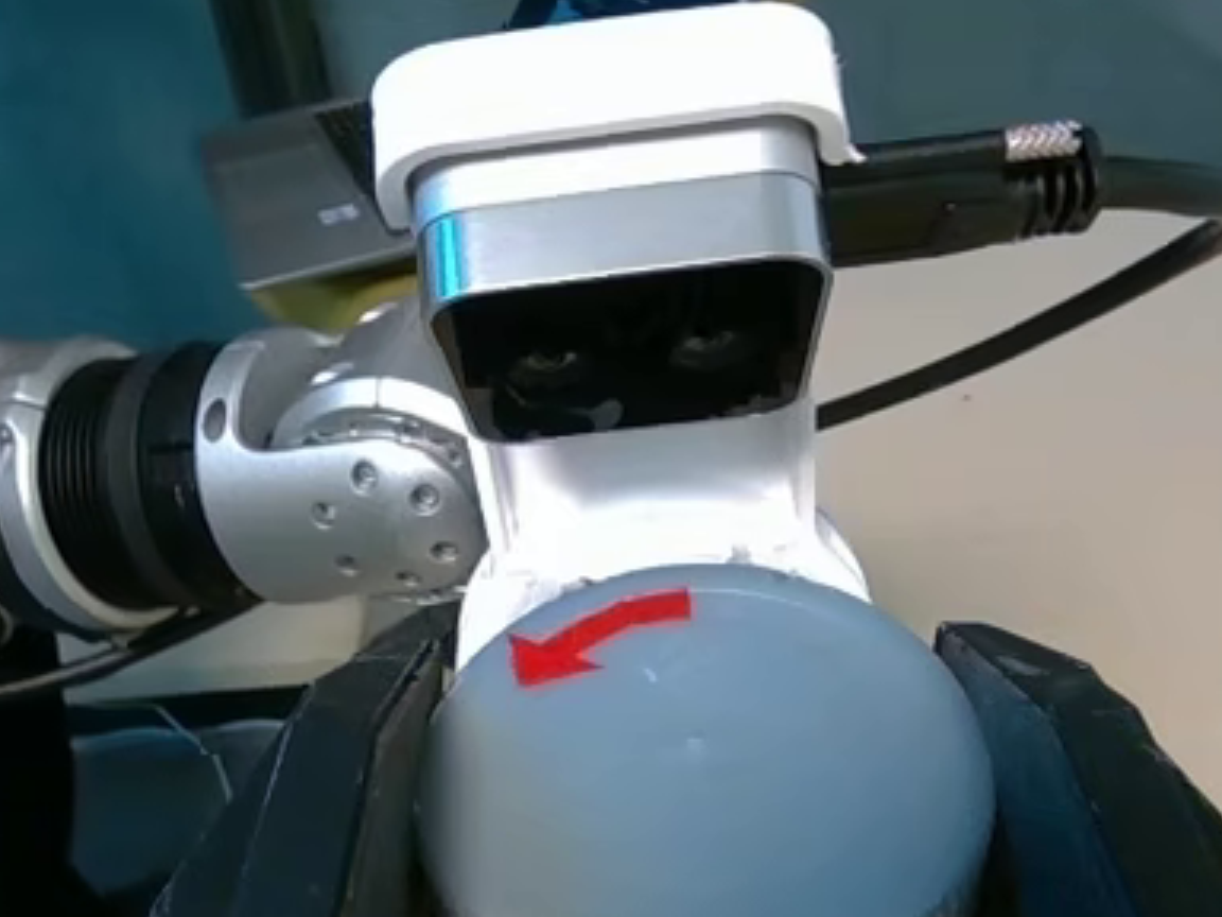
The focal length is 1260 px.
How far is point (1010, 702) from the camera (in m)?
0.104
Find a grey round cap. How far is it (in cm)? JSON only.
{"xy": [711, 800], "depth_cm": 10.0}
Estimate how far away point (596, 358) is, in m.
0.163
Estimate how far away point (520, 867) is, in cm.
9.8
